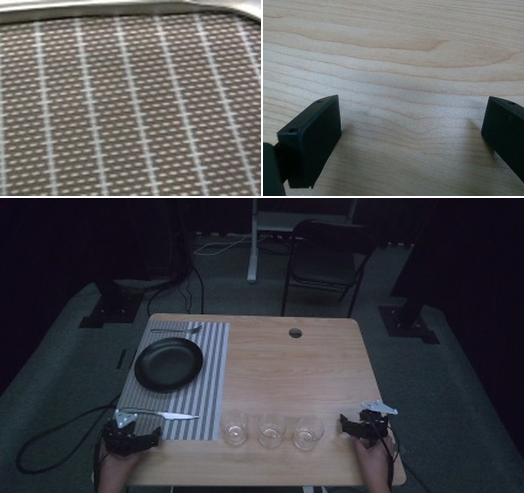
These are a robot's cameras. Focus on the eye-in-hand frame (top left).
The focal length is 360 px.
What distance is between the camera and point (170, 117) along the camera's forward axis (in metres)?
0.104

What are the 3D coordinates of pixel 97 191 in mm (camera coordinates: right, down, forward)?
(-9, 24, 93)

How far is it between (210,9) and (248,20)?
0.045 feet

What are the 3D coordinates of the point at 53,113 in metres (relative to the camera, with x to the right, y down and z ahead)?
(-0.022, 0.004, 0.101)

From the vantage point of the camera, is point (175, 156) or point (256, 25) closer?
point (175, 156)

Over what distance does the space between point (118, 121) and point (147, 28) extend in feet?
0.108

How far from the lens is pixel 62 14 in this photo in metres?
0.112

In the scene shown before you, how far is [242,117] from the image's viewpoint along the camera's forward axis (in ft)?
0.347

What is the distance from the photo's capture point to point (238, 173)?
99mm

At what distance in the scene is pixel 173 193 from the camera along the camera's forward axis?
0.312ft

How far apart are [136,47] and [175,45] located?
12 mm

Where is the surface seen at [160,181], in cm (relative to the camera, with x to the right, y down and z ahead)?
(0.8, 2.2, 9.6)

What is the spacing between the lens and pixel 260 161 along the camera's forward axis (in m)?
0.101

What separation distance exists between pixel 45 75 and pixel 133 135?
0.032 meters

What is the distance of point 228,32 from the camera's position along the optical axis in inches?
4.65

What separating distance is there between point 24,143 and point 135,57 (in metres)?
0.042

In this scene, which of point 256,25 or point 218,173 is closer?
point 218,173

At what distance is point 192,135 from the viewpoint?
102 millimetres

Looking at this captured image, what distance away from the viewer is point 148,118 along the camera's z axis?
103mm
